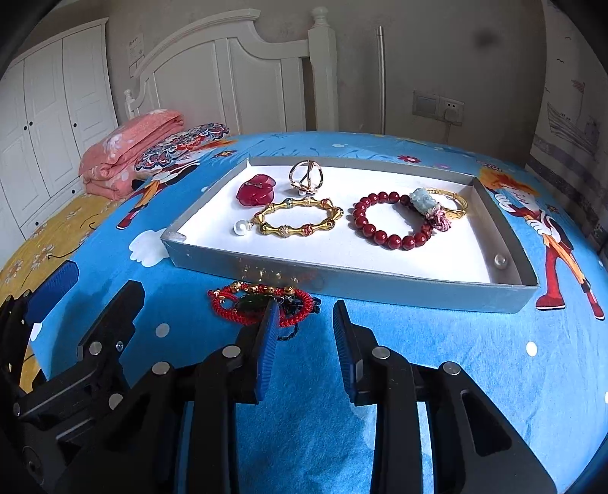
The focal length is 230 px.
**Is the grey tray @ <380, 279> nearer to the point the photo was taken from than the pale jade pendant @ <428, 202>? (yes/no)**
yes

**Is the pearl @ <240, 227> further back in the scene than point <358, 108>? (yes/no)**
no

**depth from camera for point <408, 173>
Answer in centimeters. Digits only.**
24.5

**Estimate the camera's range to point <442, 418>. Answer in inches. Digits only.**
1.9

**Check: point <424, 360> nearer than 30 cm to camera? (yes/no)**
yes

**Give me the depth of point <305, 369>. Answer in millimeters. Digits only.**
120

